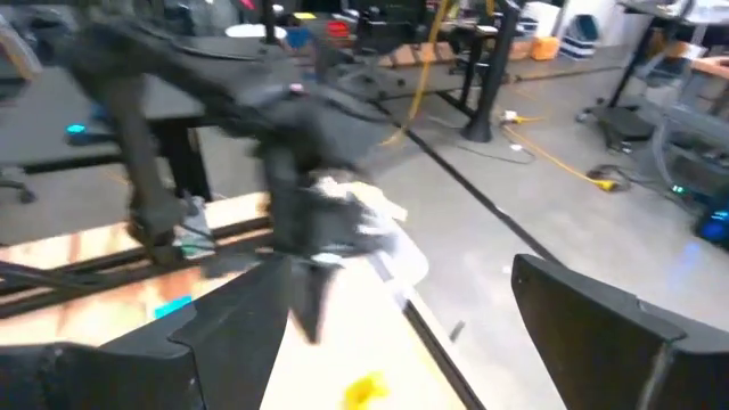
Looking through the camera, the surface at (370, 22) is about 2132 mm away.
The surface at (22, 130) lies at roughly 935 mm from the camera.
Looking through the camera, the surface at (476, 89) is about 3743 mm away.
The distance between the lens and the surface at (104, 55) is 417 mm.
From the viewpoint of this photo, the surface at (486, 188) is 2531 mm away.
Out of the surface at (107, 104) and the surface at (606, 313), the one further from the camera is the surface at (107, 104).
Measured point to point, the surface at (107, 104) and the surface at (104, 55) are 81 mm apart.
